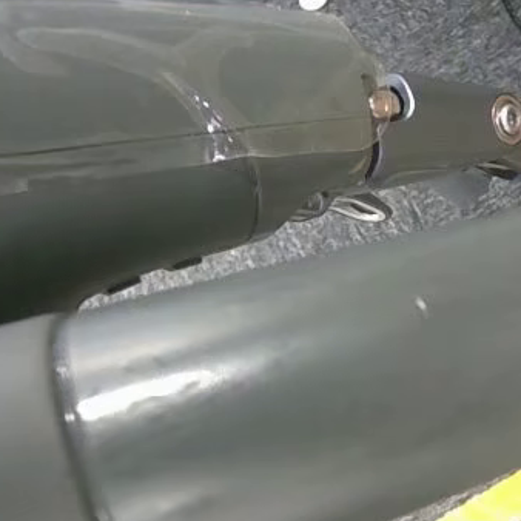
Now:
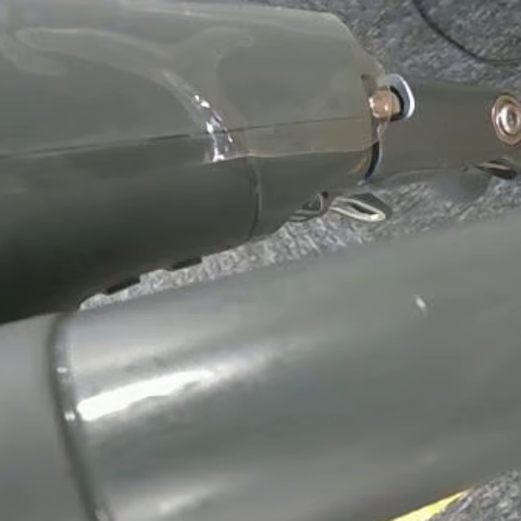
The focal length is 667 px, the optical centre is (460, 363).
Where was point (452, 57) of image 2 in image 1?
out of view
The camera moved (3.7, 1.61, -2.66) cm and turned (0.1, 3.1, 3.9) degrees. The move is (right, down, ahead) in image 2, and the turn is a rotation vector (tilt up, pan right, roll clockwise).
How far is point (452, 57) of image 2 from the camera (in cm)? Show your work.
Same point in image 1: out of view, so can't triangulate
Depth by eye ≈ 78.3 cm
